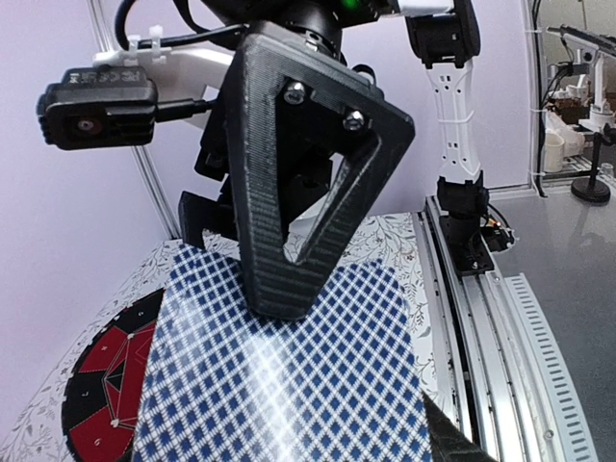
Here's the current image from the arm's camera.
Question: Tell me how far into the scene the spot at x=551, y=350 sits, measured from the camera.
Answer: about 0.33 metres

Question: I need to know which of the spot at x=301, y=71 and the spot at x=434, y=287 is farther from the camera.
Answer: the spot at x=434, y=287

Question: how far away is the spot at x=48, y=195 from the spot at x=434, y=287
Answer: about 0.79 metres

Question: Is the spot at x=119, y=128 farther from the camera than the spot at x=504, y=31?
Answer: nope

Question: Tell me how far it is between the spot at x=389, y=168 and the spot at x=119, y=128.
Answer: about 0.11 metres

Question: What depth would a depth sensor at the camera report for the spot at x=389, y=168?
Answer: about 0.10 metres

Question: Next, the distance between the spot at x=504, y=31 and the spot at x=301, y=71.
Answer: about 0.72 metres

